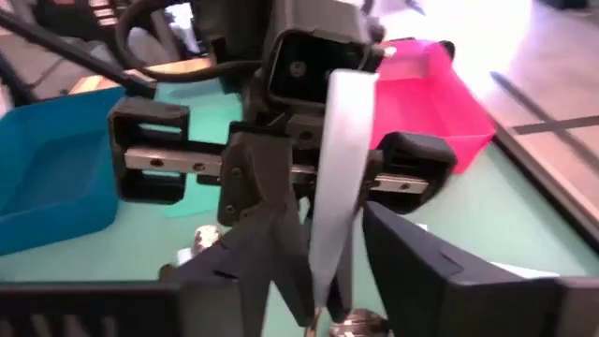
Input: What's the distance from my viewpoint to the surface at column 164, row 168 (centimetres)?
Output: 15 centimetres or so.
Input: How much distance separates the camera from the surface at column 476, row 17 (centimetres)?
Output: It's roughly 271 centimetres from the lens.
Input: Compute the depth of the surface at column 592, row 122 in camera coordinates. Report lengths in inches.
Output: The camera is 64 inches from the surface at column 592, row 122.
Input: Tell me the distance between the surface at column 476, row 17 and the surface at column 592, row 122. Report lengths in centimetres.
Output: Roughly 156 centimetres.
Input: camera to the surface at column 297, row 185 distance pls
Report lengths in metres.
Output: Roughly 0.17 metres.
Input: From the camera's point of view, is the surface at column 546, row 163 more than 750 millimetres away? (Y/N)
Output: N.
